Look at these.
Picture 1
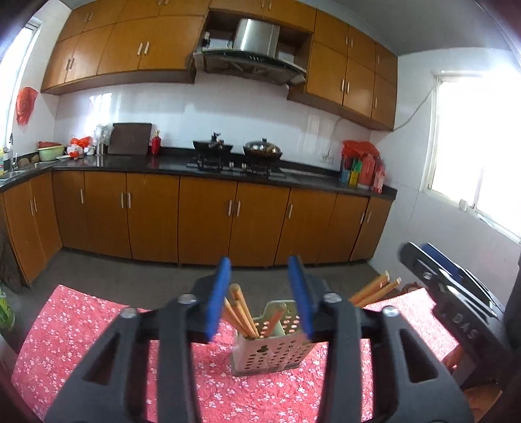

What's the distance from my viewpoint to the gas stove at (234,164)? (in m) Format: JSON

{"result_m": 1.46}

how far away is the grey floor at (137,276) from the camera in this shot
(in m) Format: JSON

{"result_m": 1.20}

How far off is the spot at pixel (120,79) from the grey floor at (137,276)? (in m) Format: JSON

{"result_m": 1.62}

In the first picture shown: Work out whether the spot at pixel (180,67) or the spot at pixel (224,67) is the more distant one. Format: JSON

{"result": "spot at pixel (224,67)"}

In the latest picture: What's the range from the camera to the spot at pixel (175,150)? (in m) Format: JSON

{"result_m": 1.59}

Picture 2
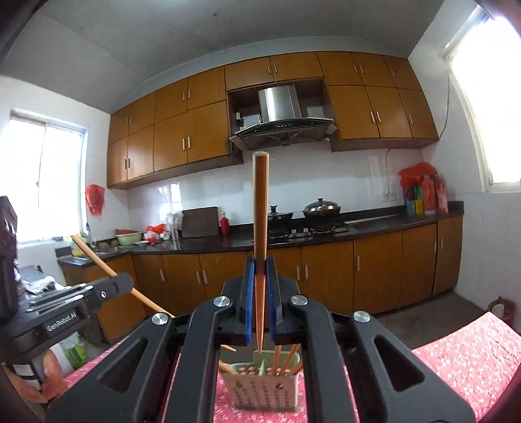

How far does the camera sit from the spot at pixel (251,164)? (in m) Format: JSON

{"result_m": 1.96}

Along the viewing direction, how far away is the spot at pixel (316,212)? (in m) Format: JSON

{"result_m": 1.52}

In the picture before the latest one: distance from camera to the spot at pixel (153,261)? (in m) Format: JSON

{"result_m": 1.41}

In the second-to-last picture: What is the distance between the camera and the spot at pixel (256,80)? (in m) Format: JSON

{"result_m": 1.56}

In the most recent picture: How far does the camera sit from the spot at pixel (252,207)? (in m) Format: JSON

{"result_m": 1.96}

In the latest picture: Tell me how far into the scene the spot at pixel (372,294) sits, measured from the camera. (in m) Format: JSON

{"result_m": 1.26}

